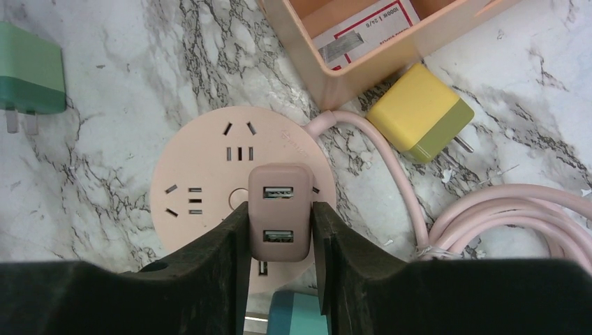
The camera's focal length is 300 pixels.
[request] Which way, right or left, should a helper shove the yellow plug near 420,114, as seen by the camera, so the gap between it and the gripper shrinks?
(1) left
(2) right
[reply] (1) left
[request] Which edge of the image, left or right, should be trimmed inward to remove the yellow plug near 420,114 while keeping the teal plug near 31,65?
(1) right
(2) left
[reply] (1) right
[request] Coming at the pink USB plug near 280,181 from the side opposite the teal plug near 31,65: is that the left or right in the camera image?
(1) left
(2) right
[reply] (2) right
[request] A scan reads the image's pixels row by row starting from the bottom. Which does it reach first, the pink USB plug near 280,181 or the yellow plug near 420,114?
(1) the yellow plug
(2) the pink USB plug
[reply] (2) the pink USB plug
